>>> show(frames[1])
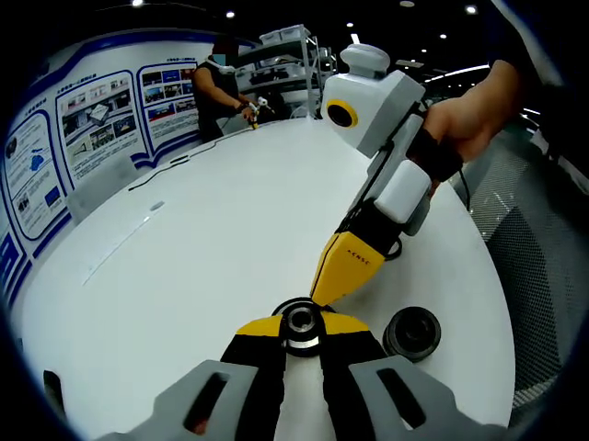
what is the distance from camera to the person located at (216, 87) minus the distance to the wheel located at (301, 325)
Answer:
~0.84 m
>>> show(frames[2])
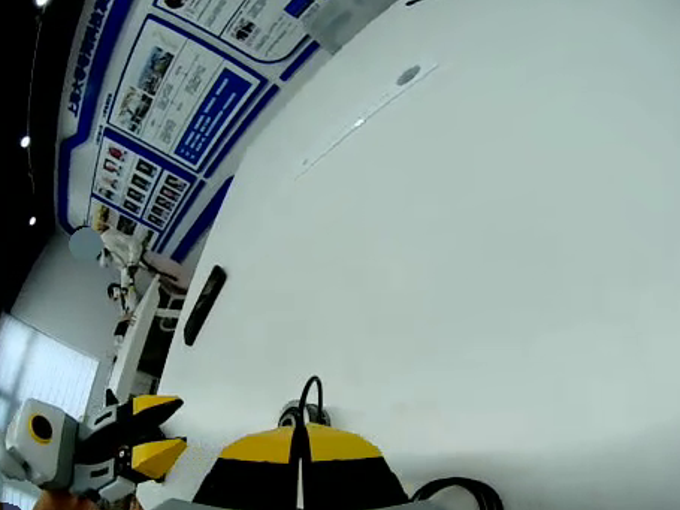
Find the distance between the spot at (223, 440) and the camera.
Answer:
~0.28 m
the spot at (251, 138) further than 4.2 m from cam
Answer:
nope
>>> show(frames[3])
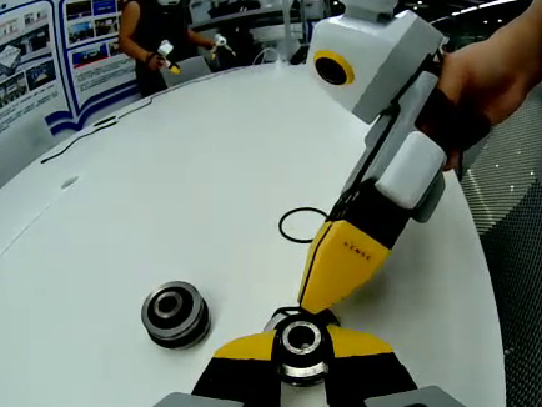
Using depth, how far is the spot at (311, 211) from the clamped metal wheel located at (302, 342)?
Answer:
~0.13 m
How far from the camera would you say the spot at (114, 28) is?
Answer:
~1.72 m
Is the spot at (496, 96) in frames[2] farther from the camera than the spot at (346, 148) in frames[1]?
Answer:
nope
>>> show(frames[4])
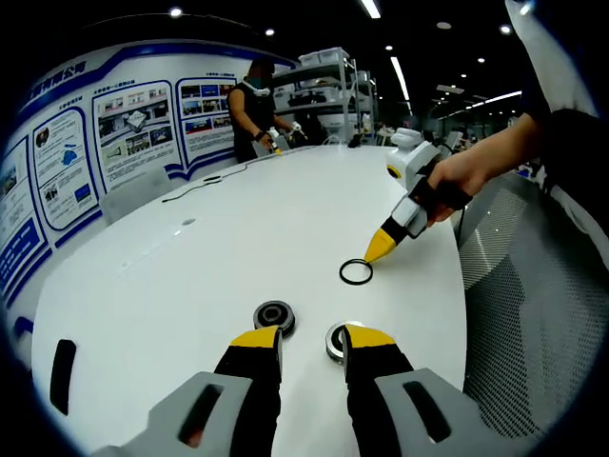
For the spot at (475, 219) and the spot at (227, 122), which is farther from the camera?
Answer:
the spot at (227, 122)
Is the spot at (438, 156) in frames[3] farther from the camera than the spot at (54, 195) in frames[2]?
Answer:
nope
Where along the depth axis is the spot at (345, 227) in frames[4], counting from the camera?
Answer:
~0.37 m
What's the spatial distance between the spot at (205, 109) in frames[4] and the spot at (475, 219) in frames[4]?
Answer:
~2.67 m
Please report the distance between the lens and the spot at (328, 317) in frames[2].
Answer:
~0.26 m
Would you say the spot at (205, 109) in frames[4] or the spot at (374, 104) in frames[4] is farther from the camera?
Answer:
the spot at (374, 104) in frames[4]
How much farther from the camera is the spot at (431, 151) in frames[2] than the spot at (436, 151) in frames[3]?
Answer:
0.16 m
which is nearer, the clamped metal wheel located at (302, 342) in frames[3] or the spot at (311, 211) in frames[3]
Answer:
the clamped metal wheel located at (302, 342) in frames[3]
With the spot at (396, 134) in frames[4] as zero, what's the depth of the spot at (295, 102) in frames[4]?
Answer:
~2.02 m
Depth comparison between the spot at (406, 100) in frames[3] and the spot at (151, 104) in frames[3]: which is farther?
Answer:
the spot at (151, 104) in frames[3]
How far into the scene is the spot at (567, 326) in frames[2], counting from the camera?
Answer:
~0.11 m
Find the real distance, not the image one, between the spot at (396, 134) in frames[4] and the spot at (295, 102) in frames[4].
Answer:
~2.60 m
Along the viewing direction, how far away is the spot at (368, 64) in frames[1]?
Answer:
~0.10 m
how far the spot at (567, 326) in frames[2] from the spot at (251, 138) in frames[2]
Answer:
~2.58 m
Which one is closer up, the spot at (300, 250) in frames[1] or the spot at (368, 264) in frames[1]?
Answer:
the spot at (368, 264) in frames[1]
